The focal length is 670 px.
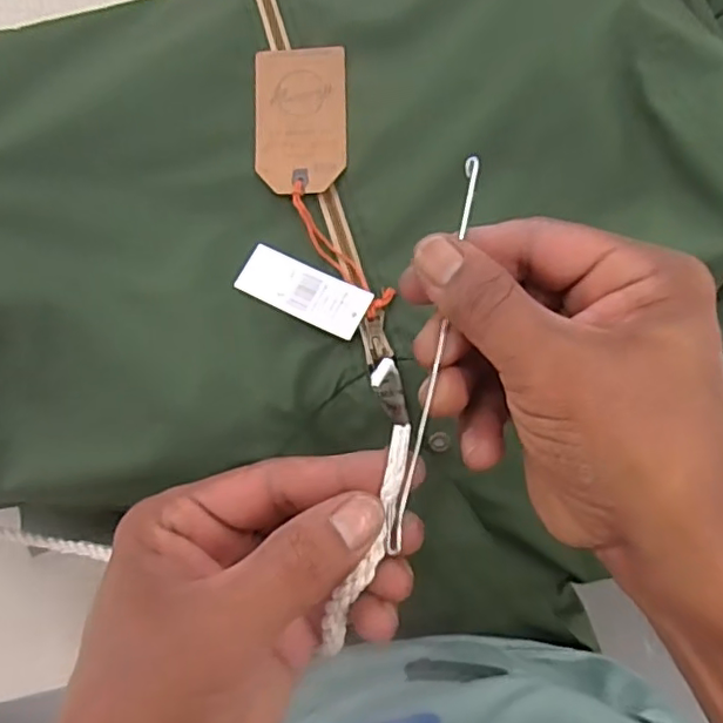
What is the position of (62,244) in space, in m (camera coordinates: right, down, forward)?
(-0.179, -0.070, 0.404)

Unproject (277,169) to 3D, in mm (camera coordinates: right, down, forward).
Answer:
(-54, -122, 430)

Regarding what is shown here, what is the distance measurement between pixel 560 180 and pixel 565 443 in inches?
10.35

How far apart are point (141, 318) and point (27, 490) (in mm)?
114

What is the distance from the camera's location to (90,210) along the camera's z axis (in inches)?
16.30

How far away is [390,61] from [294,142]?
0.081 meters

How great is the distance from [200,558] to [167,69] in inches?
13.99

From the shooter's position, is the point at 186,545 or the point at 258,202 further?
the point at 258,202

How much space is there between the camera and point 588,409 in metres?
0.181

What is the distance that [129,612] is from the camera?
0.197 metres

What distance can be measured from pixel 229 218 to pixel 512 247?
0.253 metres

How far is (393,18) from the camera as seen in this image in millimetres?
442

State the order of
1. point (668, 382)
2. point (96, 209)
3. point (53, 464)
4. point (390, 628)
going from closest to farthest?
point (668, 382)
point (390, 628)
point (53, 464)
point (96, 209)

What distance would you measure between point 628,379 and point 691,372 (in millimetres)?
20

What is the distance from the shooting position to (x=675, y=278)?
0.196 metres

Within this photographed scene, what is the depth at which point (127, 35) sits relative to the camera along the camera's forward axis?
455mm

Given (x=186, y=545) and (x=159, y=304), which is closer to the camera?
(x=186, y=545)

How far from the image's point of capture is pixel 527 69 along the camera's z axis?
1.339ft

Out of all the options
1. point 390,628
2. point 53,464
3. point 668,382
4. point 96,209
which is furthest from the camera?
point 96,209

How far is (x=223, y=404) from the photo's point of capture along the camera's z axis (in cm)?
39.5

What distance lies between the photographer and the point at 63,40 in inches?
17.79

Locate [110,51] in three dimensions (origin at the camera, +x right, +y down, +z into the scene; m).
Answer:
(-0.168, -0.208, 0.451)

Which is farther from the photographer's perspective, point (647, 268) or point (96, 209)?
point (96, 209)
